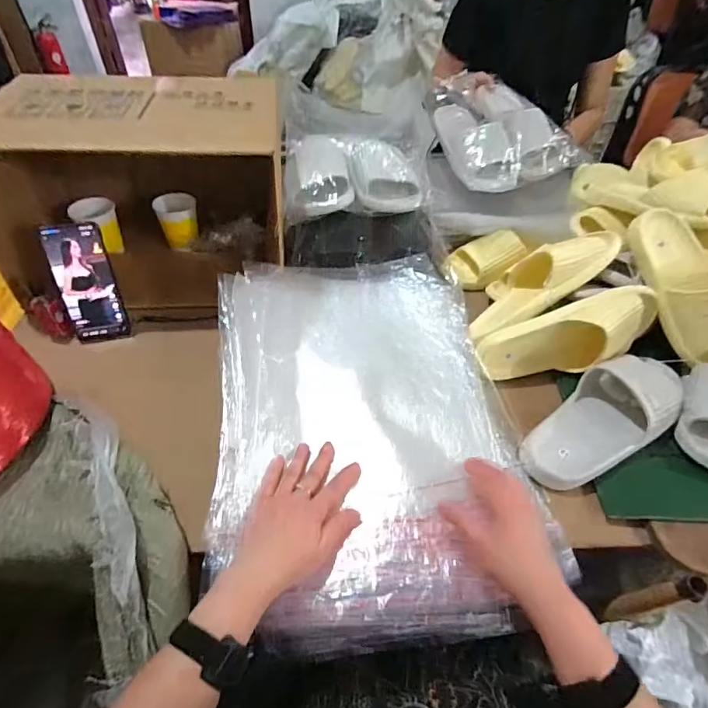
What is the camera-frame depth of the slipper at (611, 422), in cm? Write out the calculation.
Edge pixels: (524, 470), (674, 371)
True span across the view ≈ 22.6 cm
Span in the image = √((674 − 524)² + (470 − 371)²) = 180 px
Focal length ≈ 450 px
Depth = focal length × true span / span in the image = 450 × 22.6 / 180 = 56.5 cm
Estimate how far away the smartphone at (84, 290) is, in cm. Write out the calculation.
Edge pixels: (65, 223), (105, 341)
True span across the view ≈ 17.3 cm
Span in the image = √((105 − 65)² + (341 − 223)²) = 125 px
Depth = focal length × true span / span in the image = 450 × 17.3 / 125 = 62.3 cm
